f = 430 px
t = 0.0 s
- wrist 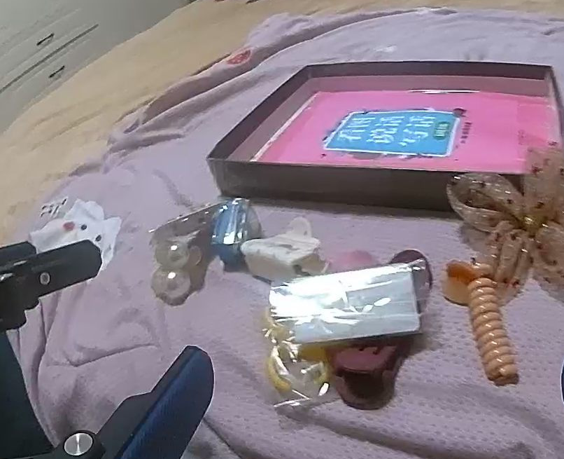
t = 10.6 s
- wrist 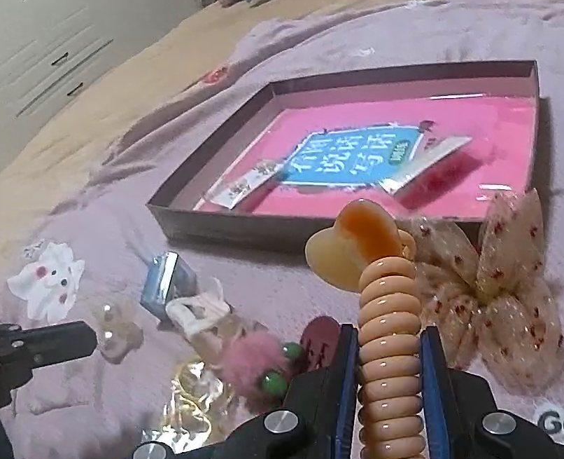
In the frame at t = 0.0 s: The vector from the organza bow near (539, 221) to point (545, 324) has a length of 6.7 centimetres.
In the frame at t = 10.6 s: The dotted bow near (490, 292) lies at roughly 18.6 centimetres from the camera.
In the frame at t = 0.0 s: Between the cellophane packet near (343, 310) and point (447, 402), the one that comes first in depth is point (447, 402).
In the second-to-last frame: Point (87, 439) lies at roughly 7.5 centimetres from the camera.
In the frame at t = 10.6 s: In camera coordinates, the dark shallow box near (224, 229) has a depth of 32.1 centimetres.
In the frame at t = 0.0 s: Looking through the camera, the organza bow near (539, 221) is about 23.3 centimetres away.
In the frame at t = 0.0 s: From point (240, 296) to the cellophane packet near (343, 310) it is 9.6 centimetres.
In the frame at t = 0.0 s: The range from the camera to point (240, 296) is 30.6 centimetres.
